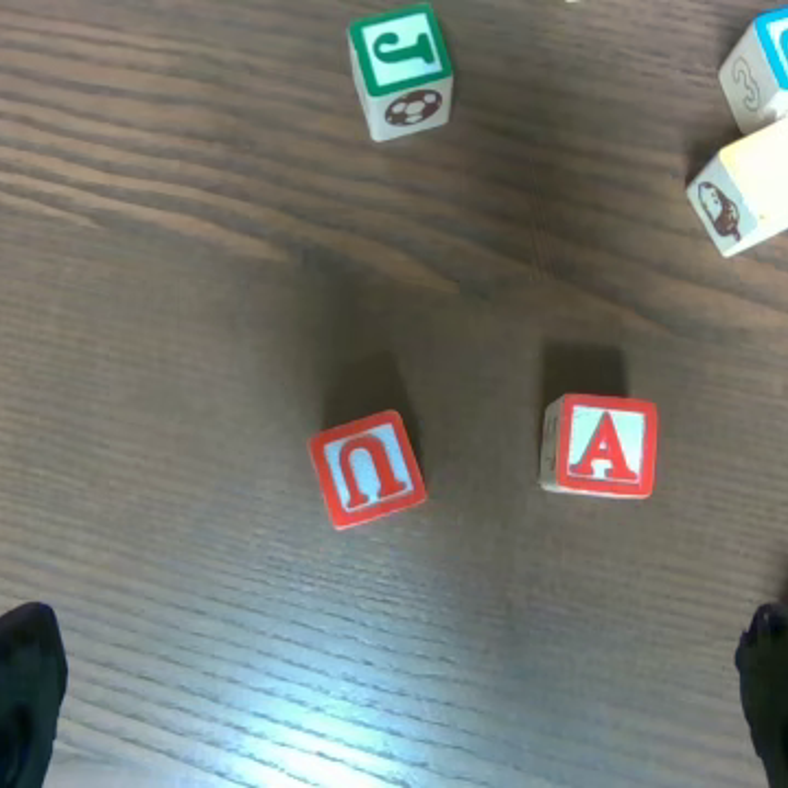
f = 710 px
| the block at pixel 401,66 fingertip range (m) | 0.20 |
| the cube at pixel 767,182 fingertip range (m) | 0.21 |
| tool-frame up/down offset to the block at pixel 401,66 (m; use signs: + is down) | -0.07 |
